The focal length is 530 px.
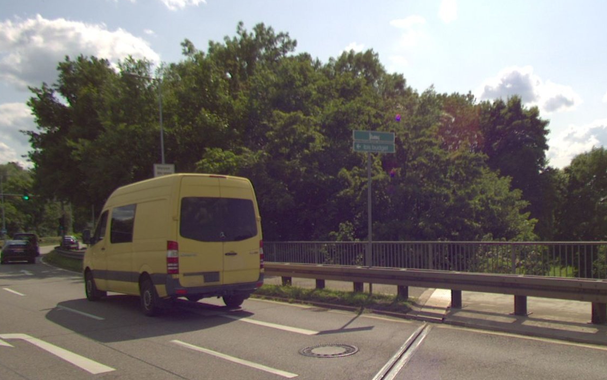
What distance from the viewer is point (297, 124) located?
21512mm

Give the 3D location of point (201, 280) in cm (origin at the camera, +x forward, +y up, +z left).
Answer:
(935, -150, 171)

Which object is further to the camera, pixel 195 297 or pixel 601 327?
pixel 195 297

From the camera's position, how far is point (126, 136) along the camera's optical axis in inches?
1124

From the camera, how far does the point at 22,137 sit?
129 ft

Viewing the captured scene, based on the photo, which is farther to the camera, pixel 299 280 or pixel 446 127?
pixel 446 127

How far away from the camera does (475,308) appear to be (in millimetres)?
9273

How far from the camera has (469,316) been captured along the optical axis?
8.68m

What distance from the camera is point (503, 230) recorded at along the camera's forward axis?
28.8m

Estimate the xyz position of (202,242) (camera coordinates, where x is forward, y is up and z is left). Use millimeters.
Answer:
(9452, -883, 1708)

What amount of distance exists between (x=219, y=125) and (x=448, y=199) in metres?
10.6

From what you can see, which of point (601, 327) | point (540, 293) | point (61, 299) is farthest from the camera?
point (61, 299)

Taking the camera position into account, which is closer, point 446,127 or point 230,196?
point 230,196

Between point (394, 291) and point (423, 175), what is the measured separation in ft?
24.7

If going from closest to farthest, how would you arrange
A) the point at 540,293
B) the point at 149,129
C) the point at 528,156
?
1. the point at 540,293
2. the point at 149,129
3. the point at 528,156

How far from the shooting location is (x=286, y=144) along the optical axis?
22.3 m

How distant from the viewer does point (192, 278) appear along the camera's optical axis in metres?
9.39

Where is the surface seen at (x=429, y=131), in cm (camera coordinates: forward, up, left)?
(2393, 260, -571)

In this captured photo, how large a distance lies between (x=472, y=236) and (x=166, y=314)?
48.5 ft

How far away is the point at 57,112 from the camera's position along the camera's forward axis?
38.9 metres

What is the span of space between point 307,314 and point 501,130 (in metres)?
45.4

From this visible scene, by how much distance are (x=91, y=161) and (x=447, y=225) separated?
20902 millimetres

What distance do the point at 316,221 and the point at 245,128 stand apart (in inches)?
272
